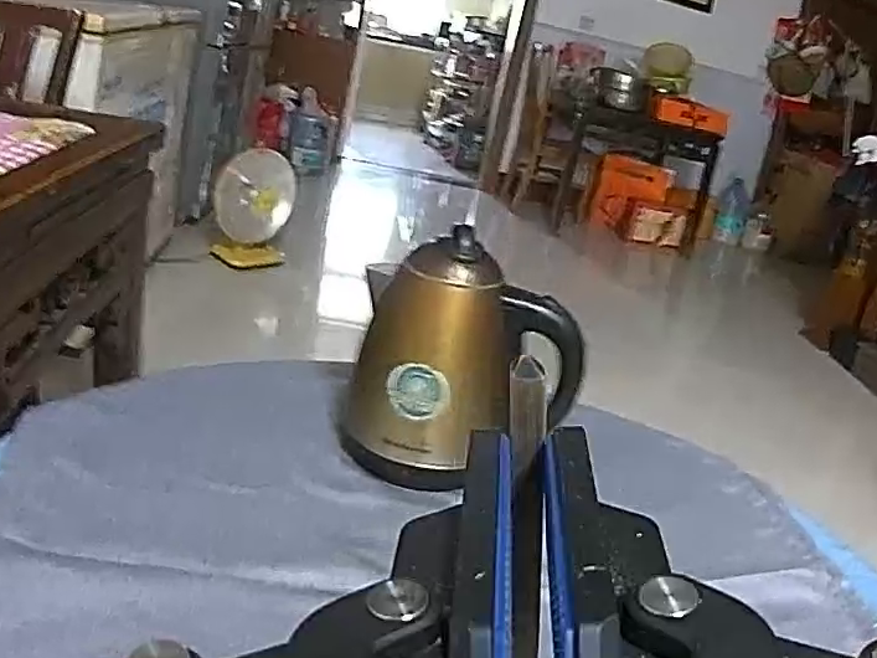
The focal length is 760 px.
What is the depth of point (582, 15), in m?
4.648
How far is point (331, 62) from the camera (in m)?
4.481
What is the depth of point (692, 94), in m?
4.842
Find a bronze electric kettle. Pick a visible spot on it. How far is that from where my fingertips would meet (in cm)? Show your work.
Where the fingertips would meet: pixel (512, 451), depth ≈ 13.1 cm
Bronze electric kettle: pixel (442, 340), depth ≈ 64.8 cm
Ahead = object depth - fingertip depth = 64.8 - 13.1 = 51.7 cm
Right of the fingertips ≈ -6.1 cm
Down from the fingertips ≈ 4.0 cm
Total distance = sqrt(ahead^2 + right^2 + down^2) = sqrt(51.7^2 + (-6.1)^2 + 4.0^2) = 52.2 cm
